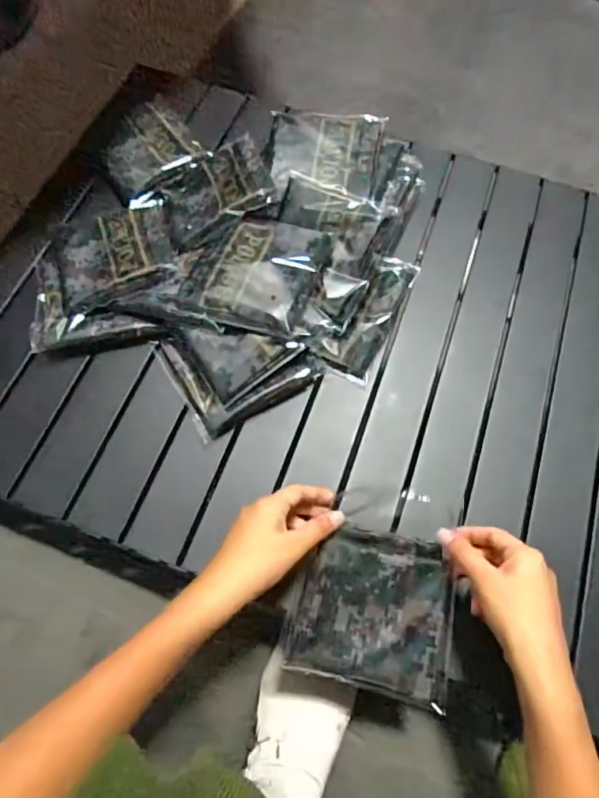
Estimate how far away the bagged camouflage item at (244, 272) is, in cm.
47.8
